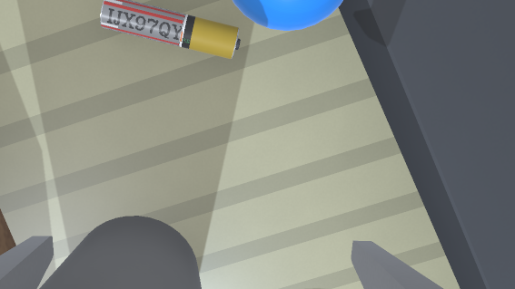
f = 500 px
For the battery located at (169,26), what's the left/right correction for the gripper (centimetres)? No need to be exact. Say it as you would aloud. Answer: one centimetre left
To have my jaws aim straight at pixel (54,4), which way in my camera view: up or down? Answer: up
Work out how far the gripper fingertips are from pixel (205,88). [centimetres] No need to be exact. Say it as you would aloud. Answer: seven centimetres
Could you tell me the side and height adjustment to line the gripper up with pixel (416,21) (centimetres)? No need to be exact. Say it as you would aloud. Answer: six centimetres right, then five centimetres up
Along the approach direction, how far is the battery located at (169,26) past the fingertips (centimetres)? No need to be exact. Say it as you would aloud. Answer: five centimetres
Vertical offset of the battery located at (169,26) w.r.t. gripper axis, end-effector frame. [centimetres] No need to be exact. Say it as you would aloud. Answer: five centimetres up
